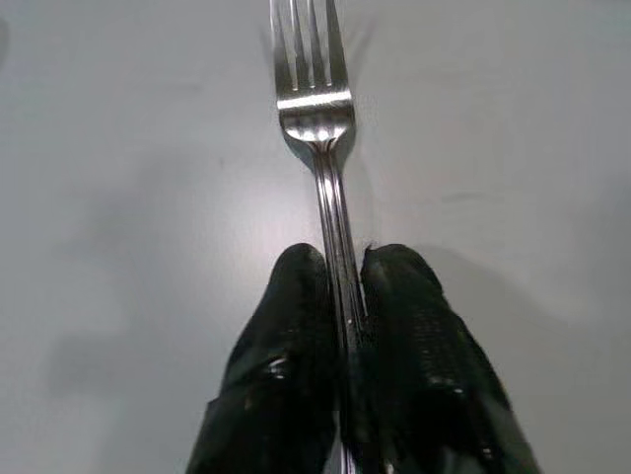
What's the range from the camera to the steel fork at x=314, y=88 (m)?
approximately 0.118 m
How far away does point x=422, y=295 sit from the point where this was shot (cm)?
approximately 7.2 cm
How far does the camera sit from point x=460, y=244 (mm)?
approximately 107 mm
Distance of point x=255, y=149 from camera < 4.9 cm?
no
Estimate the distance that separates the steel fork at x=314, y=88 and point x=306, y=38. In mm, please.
approximately 20 mm
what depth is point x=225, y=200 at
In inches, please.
approximately 4.6 in
